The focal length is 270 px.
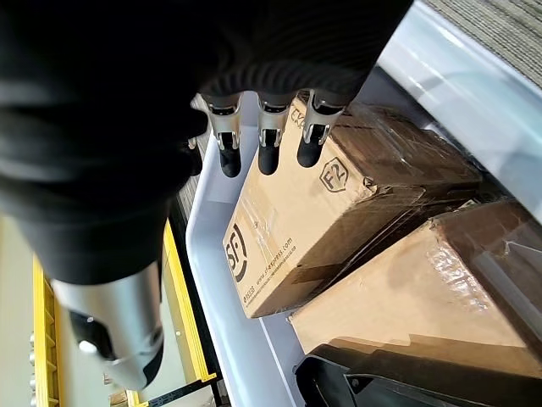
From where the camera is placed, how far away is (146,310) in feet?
0.240

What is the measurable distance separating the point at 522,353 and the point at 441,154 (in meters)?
0.227

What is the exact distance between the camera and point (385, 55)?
150 millimetres

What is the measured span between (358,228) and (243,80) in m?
0.233

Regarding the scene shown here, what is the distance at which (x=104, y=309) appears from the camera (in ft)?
0.218

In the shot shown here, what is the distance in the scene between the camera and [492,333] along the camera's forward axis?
0.185 m

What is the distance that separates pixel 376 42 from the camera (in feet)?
0.226

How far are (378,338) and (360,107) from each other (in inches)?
10.43

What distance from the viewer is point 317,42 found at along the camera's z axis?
65mm

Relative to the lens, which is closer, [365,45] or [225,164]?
[365,45]

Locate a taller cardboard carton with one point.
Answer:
[339, 203]

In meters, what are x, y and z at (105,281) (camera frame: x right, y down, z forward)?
(-0.036, 0.015, 0.063)

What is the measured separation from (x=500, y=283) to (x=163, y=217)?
0.790 feet

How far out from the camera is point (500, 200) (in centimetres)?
26.2

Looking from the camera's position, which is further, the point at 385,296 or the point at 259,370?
the point at 259,370

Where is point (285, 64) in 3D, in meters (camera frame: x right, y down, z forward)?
(0.007, -0.040, 0.070)

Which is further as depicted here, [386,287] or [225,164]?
[386,287]

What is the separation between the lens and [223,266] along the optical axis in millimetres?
525
